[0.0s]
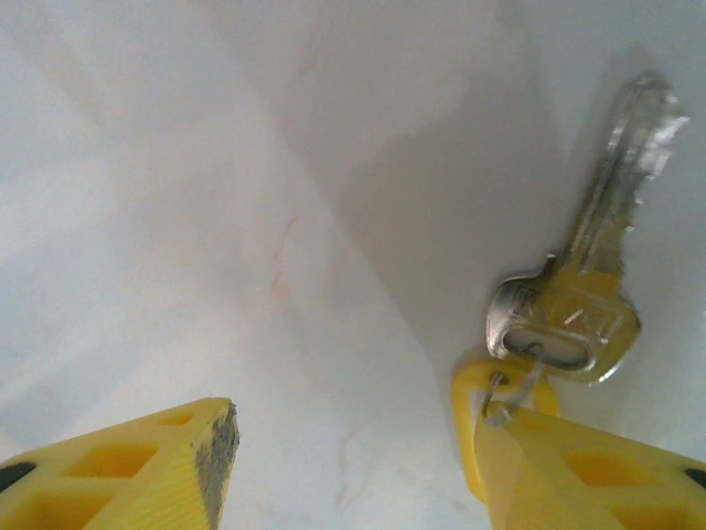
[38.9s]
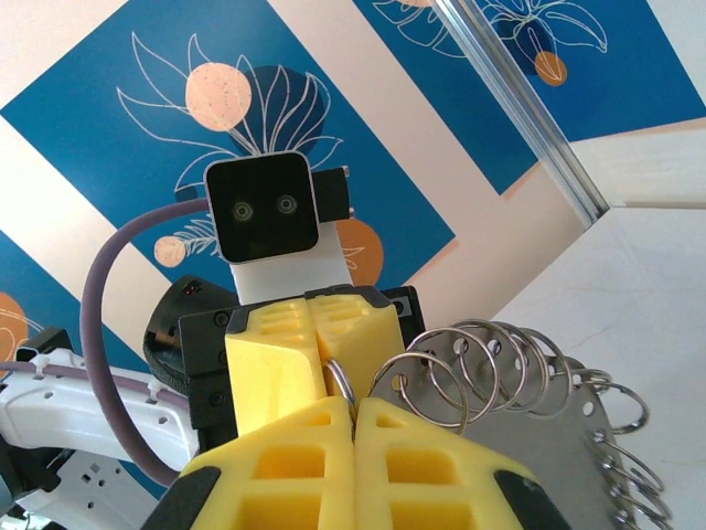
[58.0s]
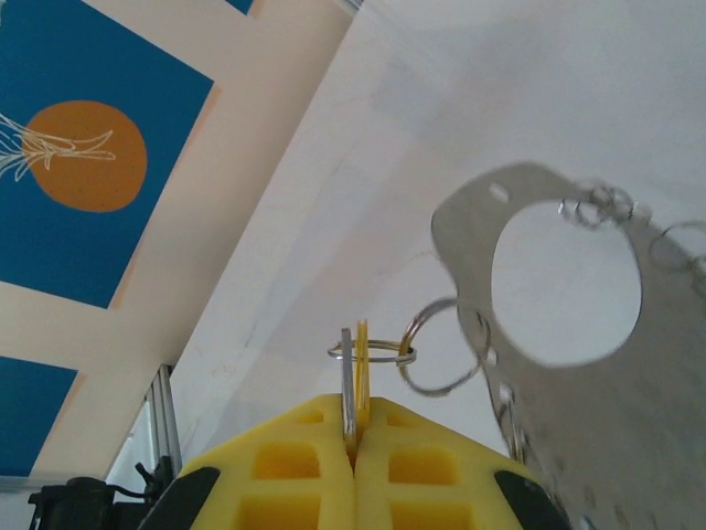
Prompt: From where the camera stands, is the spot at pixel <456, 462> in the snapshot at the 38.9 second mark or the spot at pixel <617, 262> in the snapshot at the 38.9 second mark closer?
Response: spot at pixel <456, 462> in the snapshot at the 38.9 second mark

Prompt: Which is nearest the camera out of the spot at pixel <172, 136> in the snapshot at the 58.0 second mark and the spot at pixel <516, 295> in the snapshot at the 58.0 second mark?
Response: spot at pixel <516, 295> in the snapshot at the 58.0 second mark

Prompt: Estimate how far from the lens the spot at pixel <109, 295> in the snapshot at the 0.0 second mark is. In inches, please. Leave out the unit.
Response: 5

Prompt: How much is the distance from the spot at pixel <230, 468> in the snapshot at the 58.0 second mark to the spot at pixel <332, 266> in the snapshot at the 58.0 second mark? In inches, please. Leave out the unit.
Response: 16

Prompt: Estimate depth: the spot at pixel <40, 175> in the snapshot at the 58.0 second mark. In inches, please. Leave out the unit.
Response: 24

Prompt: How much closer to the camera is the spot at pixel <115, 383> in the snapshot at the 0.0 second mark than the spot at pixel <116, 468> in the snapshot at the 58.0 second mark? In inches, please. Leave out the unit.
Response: 25

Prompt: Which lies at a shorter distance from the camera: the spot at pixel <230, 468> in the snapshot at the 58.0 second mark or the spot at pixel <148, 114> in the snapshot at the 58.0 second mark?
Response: spot at pixel <230, 468> in the snapshot at the 58.0 second mark

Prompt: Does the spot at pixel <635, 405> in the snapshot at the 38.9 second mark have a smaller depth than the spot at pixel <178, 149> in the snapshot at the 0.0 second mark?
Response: No.

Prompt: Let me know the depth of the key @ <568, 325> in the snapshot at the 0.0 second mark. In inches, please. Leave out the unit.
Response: 3

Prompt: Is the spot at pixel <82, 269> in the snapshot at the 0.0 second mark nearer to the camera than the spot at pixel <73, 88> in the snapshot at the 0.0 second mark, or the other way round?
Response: spot at pixel <73, 88> in the snapshot at the 0.0 second mark

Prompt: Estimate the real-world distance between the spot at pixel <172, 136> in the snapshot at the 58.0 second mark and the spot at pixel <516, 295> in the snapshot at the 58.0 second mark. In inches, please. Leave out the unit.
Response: 23

